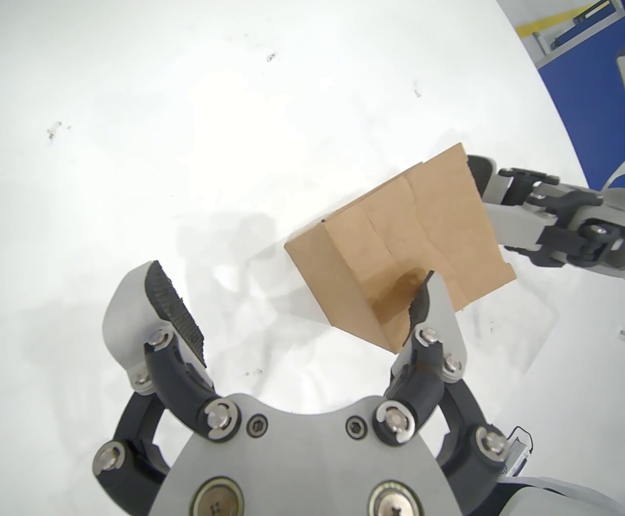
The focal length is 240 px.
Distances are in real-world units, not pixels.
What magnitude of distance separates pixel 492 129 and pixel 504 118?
0.04 metres

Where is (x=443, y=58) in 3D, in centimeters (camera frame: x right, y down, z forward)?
(17.0, -25.1, 26.6)

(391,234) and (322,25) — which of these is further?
(322,25)

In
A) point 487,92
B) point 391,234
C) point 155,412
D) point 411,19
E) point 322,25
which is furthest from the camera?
point 487,92

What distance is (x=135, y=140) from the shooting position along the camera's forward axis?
0.521 ft

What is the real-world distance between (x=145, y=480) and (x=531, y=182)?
261 millimetres

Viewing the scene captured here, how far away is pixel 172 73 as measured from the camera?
16.9 centimetres

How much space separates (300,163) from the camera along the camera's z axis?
0.20m

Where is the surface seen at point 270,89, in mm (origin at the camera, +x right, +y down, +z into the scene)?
(-29, -149, 194)

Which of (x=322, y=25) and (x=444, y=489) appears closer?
(x=444, y=489)

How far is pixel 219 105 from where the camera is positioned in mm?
180

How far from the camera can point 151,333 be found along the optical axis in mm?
78

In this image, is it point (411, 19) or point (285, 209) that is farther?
point (411, 19)

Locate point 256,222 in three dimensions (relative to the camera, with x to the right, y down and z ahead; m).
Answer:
(-0.037, -0.033, 0.183)

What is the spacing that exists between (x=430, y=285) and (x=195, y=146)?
0.18 metres

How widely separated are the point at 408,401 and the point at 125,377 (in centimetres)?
17.3

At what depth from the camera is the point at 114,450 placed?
6.4 centimetres

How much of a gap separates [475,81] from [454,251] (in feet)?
1.02

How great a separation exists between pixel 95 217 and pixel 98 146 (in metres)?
0.05

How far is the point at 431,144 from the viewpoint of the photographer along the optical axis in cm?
24.9

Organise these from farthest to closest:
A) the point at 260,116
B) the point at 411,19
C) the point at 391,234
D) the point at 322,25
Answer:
the point at 411,19
the point at 322,25
the point at 260,116
the point at 391,234

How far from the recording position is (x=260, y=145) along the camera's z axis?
0.19 metres

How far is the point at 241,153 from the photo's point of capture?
0.18 meters
